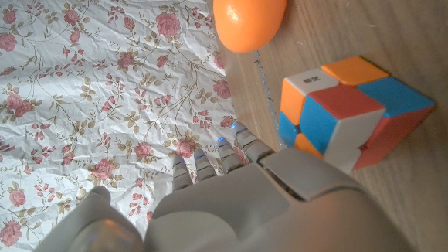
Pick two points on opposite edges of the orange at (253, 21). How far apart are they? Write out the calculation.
Physical span ≈ 6.7 cm
Edge pixels: (215, 21), (282, 21)
Apparent span = 282 - 215 = 67 px
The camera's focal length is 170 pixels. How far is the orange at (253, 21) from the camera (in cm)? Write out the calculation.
Distance = focal length · physical span / apparent span = 170 · 6.7 / 67 = 17.0 cm
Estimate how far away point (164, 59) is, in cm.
56.9
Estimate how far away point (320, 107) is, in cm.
9.5
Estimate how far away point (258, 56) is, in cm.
27.8
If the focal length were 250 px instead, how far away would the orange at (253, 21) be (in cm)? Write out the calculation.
Distance = focal length · physical span / apparent span = 250 · 6.7 / 67 = 25.0 cm
